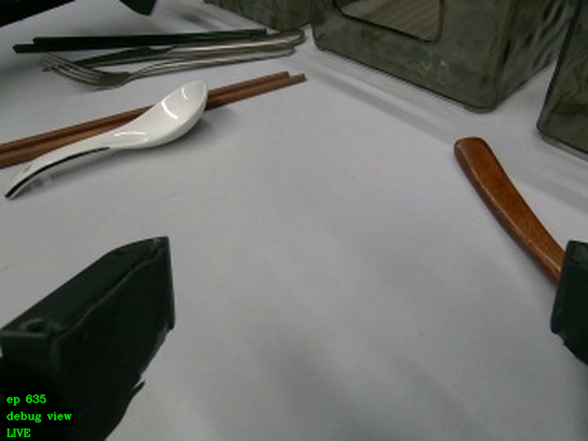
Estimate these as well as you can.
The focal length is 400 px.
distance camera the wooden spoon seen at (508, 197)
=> Close to 16.7 cm.
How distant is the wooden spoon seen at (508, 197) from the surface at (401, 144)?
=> 6.3 cm
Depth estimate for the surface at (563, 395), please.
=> Close to 12.0 cm.
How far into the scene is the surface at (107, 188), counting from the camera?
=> About 23.6 cm from the camera.
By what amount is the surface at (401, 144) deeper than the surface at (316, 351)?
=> By about 6.3 cm.
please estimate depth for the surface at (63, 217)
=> The depth is 22.6 cm.
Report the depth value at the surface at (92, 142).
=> Estimated at 24.7 cm.
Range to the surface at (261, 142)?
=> I'd say 23.5 cm.
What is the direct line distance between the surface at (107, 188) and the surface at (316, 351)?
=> Looks like 16.0 cm.
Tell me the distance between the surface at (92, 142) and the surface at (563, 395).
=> Straight line: 26.2 cm.
